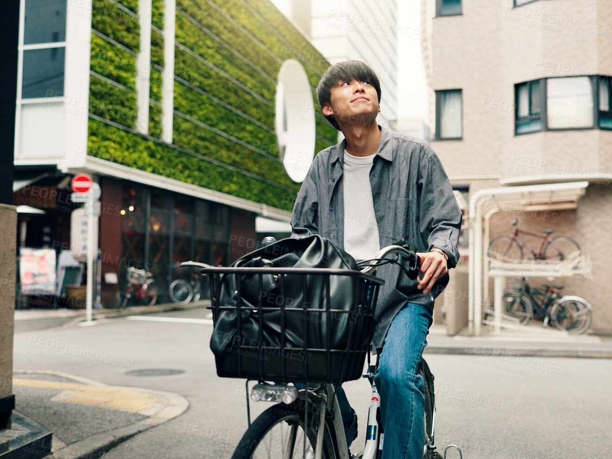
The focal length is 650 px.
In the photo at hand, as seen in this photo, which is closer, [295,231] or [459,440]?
[295,231]

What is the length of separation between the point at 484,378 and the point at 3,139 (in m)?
5.59

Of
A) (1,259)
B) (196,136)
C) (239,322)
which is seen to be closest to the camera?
(239,322)

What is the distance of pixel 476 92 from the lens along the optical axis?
16.0 metres

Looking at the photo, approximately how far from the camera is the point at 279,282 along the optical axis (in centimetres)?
182

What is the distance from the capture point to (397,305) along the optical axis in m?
2.39

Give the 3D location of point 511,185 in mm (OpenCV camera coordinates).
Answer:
(4949, -1064, 15364)

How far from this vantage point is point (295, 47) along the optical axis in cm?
3178

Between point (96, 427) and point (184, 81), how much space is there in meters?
17.9

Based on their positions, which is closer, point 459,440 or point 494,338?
point 459,440

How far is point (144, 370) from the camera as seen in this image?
7.89 meters

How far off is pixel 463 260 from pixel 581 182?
247 inches

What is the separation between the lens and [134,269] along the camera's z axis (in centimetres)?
1858

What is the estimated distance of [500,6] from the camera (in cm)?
1594

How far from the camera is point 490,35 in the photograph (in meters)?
16.0

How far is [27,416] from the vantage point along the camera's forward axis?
4.79m

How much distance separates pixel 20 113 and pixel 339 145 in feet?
54.0

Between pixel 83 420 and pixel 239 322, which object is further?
pixel 83 420

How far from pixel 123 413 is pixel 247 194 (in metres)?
21.6

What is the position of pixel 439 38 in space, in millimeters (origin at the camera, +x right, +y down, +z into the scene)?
(3413, -4865, 16344)

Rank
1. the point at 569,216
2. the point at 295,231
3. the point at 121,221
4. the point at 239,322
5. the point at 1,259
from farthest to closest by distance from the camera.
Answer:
1. the point at 121,221
2. the point at 569,216
3. the point at 1,259
4. the point at 295,231
5. the point at 239,322

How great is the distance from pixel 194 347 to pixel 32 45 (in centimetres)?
1124

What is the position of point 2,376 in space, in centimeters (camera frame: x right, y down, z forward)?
(-184, 89, 400)
